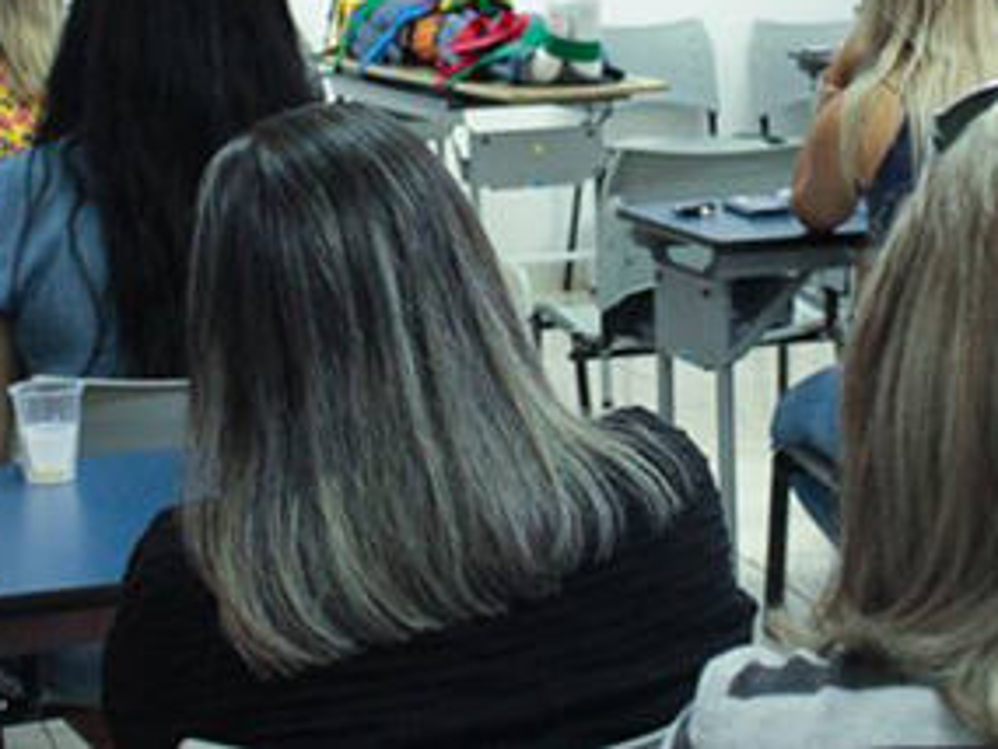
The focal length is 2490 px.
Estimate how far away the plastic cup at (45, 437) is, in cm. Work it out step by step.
Endpoints: (45, 376), (45, 485)
True span: about 10.7 cm
Apparent span = 485 - 376 = 109 px
Depth = focal length * true span / apparent span = 2490 * 10.7 / 109 = 244.4 cm
